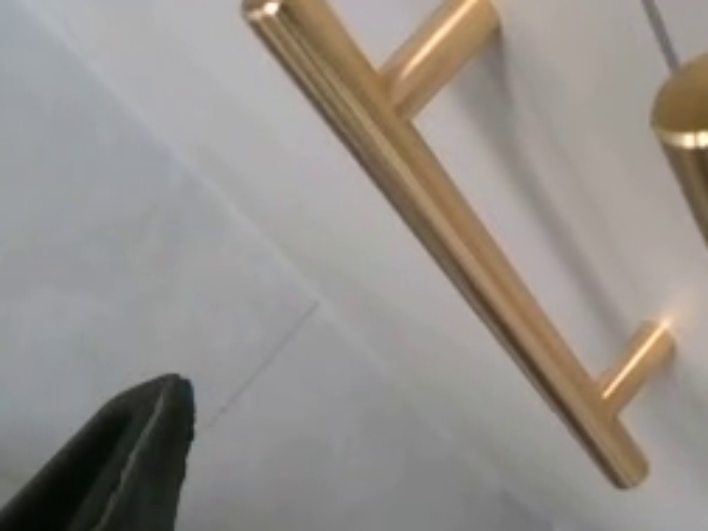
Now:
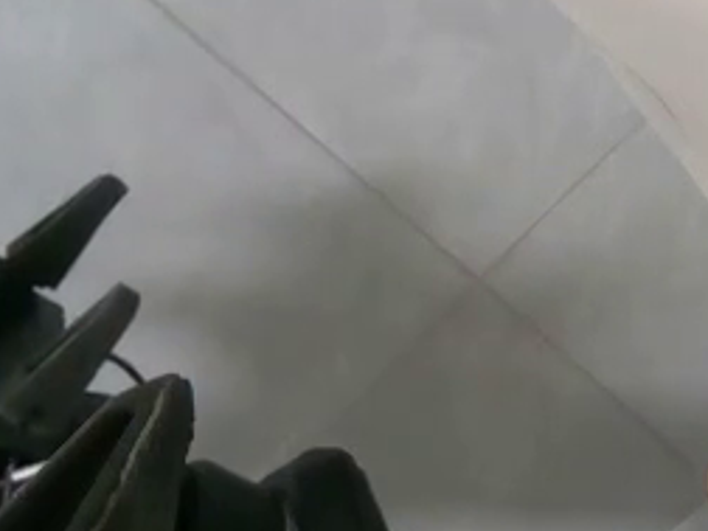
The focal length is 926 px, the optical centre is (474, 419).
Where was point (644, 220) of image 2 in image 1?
[290, 451]
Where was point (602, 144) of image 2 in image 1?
[232, 383]
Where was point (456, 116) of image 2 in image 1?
[62, 370]
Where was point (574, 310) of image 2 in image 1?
out of view
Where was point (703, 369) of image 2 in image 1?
out of view
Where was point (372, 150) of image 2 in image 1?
out of view
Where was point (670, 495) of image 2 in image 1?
out of view
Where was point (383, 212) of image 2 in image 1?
out of view
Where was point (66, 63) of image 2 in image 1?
out of view
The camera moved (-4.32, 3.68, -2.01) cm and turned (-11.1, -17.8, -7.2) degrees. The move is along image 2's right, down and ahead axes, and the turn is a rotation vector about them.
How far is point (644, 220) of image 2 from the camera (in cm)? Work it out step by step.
Match in image 1: (290, 451)
Lens distortion: small
Corrected for the turn = (290, 451) rotated by (11.1, 17.8, 7.2) degrees = (589, 265)
Parallax in x = 589 − 644 = -55 px
Pixels from centre = 589 − 474 = 115 px
Depth = (focal length × move right − pixels from centre × move ahead) ÷ parallax = (926 × (-4.32) − 115 × (-2.01)) ÷ (-55) = (-4000.32 − (-231.15)) ÷ (-55) = -3769.17 ÷ (-55) = 68.5 cm
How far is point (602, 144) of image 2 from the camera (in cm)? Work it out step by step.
Match in image 1: (232, 383)
Lens distortion: small
Corrected for the turn = (232, 383) rotated by (11.1, 17.8, 7.2) degrees = (540, 190)
Parallax in x = 540 − 602 = -62 px
Pixels from centre = 540 − 474 = 66 px
Depth = (focal length × move right − pixels from centre × move ahead) ÷ parallax = (926 × (-4.32) − 66 × (-2.01)) ÷ (-62) = (-4000.32 − (-132.66)) ÷ (-62) = -3867.66 ÷ (-62) = 62.4 cm
